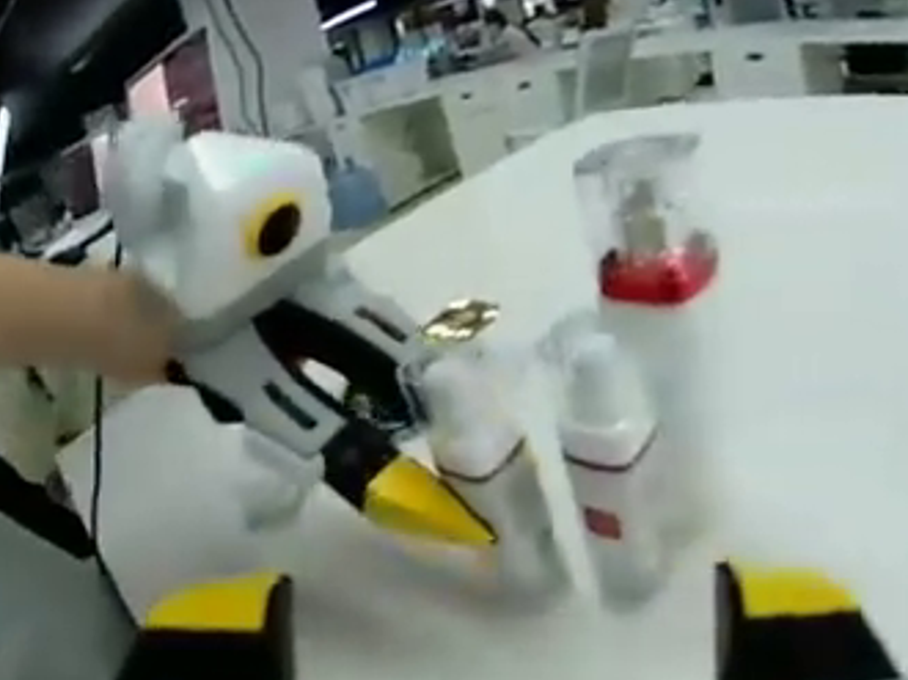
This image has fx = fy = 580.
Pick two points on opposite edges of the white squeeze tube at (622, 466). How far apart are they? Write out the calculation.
Physical size ≈ 3.0 cm
Edge pixels: (571, 478), (657, 459)
Size in the image = √((657 - 571)² + (478 - 459)²) = 88 px
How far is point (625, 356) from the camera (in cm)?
17.9
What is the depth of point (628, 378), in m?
0.18
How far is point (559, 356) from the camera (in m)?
0.18
